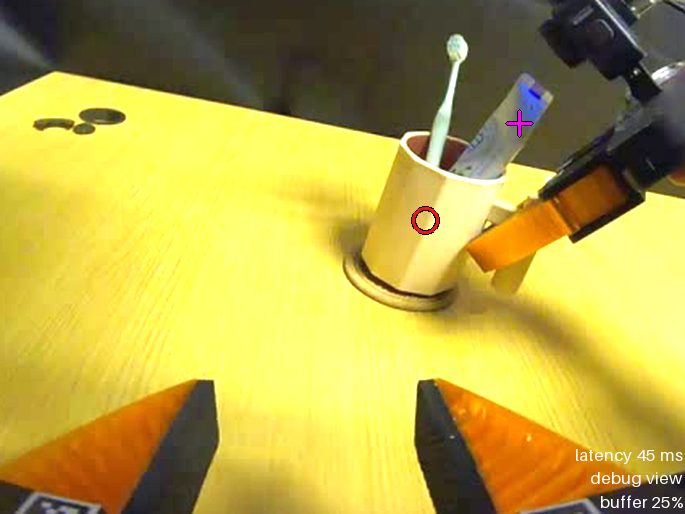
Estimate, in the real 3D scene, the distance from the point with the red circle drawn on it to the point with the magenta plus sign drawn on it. roughly 0.093 meters
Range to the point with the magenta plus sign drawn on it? roughly 0.302 meters
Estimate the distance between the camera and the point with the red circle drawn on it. roughly 0.334 meters
